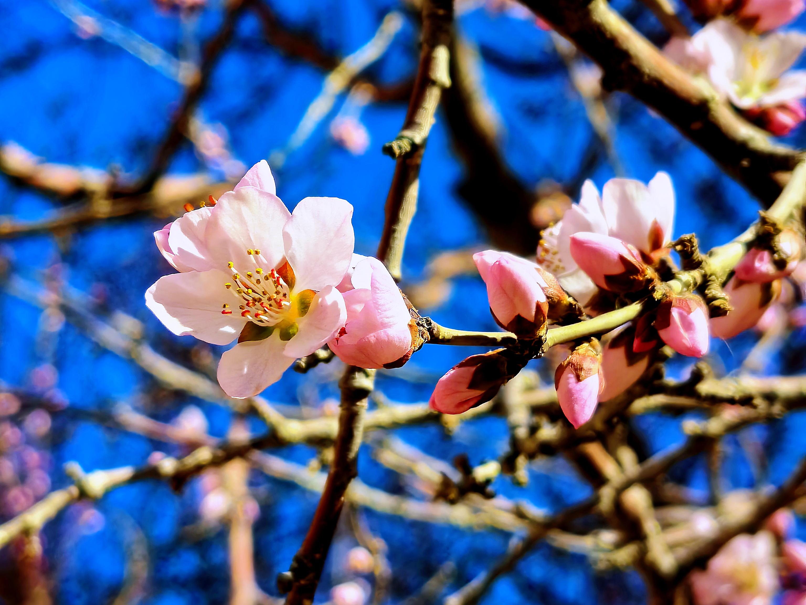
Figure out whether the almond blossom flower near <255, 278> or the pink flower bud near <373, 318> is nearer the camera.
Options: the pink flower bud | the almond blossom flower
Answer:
the pink flower bud
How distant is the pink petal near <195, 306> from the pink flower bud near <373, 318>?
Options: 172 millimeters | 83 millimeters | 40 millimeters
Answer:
40 millimeters
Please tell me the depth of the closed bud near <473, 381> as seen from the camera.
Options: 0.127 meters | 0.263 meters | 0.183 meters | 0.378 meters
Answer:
0.127 meters
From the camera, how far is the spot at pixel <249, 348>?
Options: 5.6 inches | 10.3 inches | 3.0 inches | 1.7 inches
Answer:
5.6 inches
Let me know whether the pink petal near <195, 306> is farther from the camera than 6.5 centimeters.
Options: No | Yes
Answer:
Yes
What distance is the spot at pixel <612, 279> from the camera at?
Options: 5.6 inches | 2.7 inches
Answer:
5.6 inches
